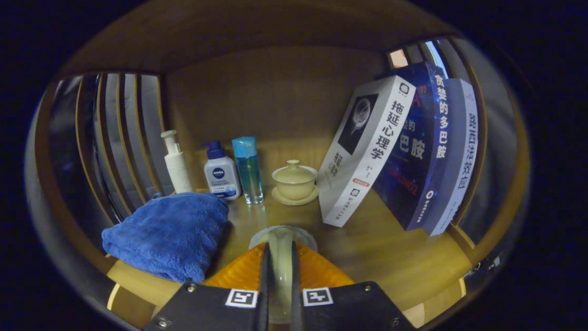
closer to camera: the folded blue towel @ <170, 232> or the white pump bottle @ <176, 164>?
The folded blue towel
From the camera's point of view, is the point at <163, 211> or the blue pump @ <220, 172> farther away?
The blue pump @ <220, 172>
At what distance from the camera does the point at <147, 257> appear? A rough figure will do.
Approximately 4 inches
